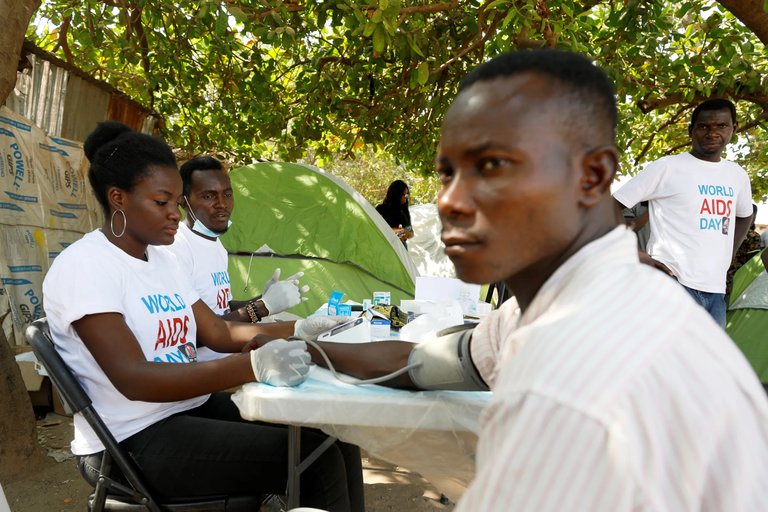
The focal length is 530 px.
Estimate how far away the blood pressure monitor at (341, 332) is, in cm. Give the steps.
Edge pixels: (318, 336), (370, 334)
Real size ≈ 17.4 cm
Size in pixels = √((370 - 318)² + (336 - 334)²) = 52 px
Depth = focal length × real size / size in pixels = 530 × 17.4 / 52 = 177.3 cm
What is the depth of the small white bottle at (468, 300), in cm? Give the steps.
Edge pixels: (463, 283), (474, 316)
Real size ≈ 16.4 cm
Size in pixels = √((474 - 463)² + (316 - 283)²) = 35 px
Depth = focal length × real size / size in pixels = 530 × 16.4 / 35 = 248.3 cm
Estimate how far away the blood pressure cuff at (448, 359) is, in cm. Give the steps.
Edge pixels: (408, 372), (478, 372)
Real size ≈ 15.0 cm
Size in pixels = 478 - 408 = 70 px
Depth = focal length × real size / size in pixels = 530 × 15.0 / 70 = 113.6 cm
